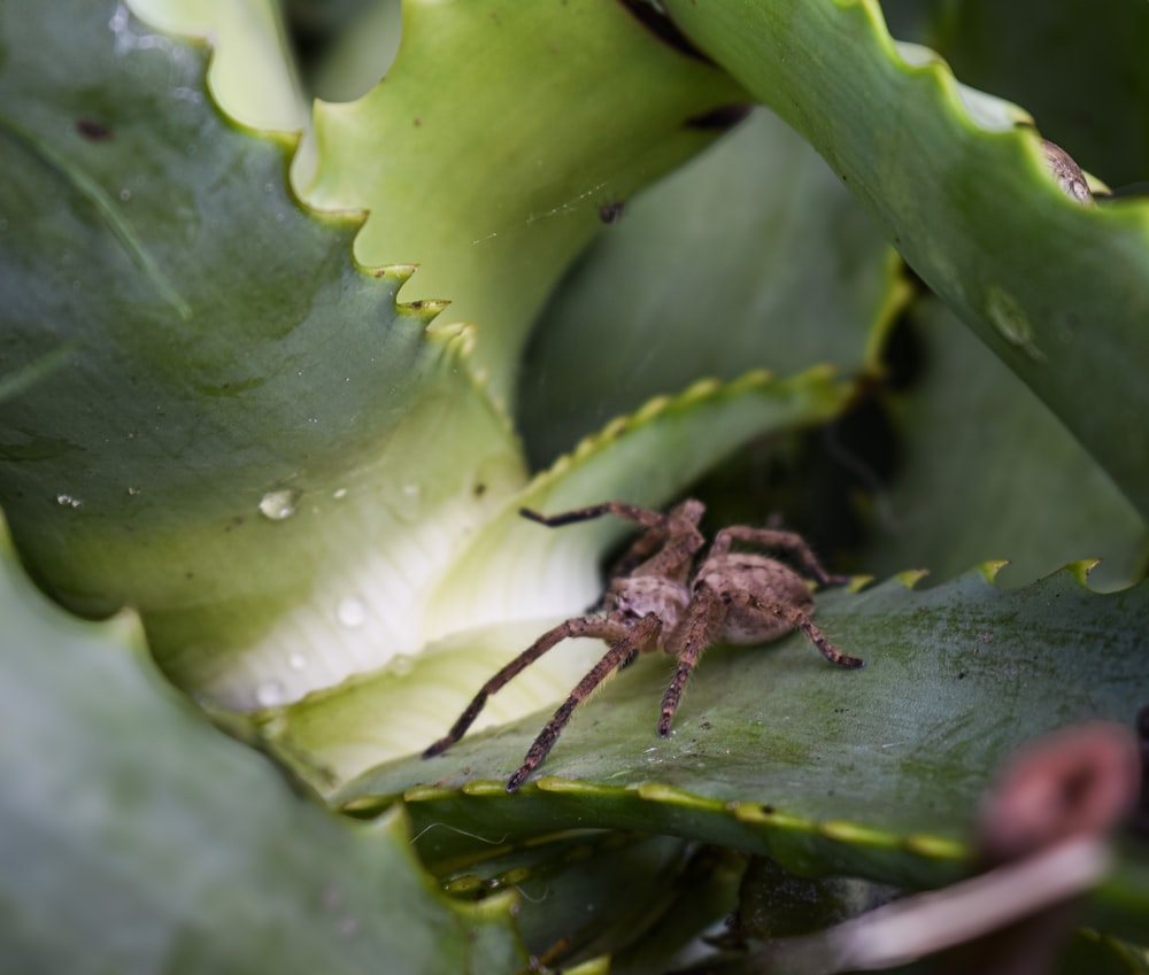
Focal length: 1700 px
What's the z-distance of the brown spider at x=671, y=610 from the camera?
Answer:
0.190 m
